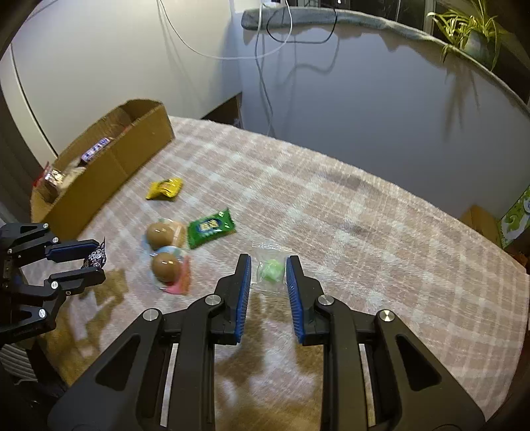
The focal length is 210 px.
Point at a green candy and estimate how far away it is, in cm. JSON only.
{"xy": [205, 229], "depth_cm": 17.7}
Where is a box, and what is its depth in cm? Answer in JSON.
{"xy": [138, 126], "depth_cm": 21.5}
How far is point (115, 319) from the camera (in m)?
0.13
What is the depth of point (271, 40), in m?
0.47
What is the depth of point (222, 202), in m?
0.20
